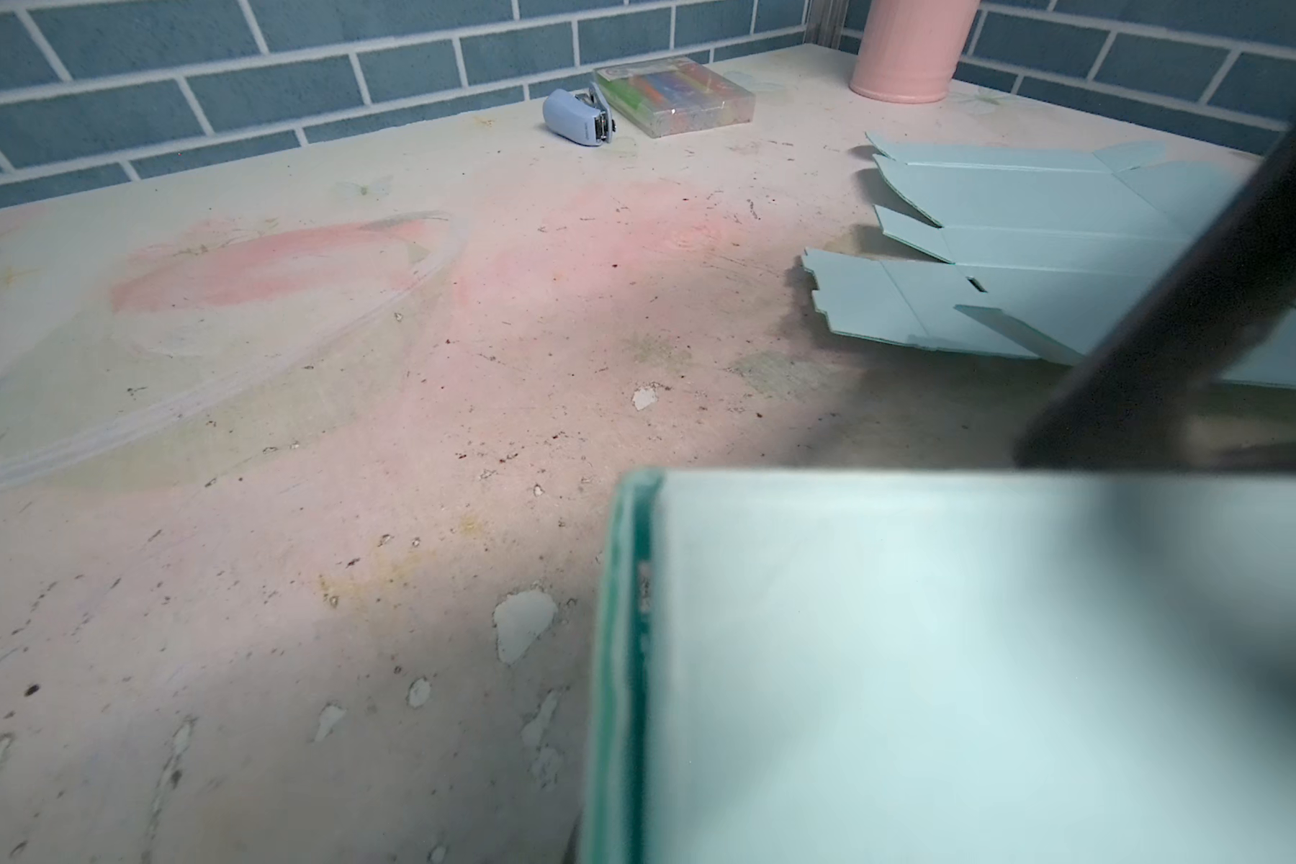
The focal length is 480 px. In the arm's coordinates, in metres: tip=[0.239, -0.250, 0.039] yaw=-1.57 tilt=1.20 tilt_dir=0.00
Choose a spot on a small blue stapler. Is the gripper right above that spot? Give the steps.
Small blue stapler: at (577, 115)
Going straight down, the gripper lands at: (631, 792)
Error right in the image ≈ -0.043 m
Error up in the image ≈ 0.429 m
Image right, in the arm's axes = (cos(yaw), sin(yaw)) = (cos(-1.57), sin(-1.57)) = (0.001, -1.000)
Image up, in the arm's axes = (-sin(yaw), cos(yaw)) = (1.000, 0.001)
Move = error right × image right + error up × image up = -0.043 × (0.001, -1.000) + 0.429 × (1.000, 0.001) = (0.429, 0.043) m
New position = tip + move = (0.239, -0.250) + (0.429, 0.043) = (0.668, -0.207) m
Distance to move = √(0.429² + 0.043²) = 0.431 m
Lined up (within 0.02 m)? 0.431 ≥ 0.02, so no
